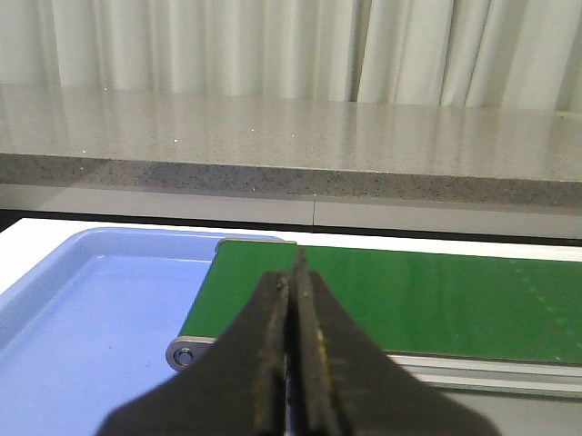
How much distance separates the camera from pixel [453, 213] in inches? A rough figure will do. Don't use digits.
Twenty-four inches.

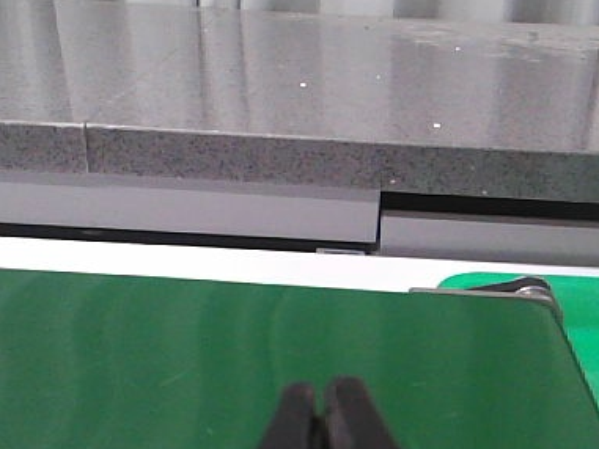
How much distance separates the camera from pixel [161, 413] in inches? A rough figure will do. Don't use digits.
Twelve inches.

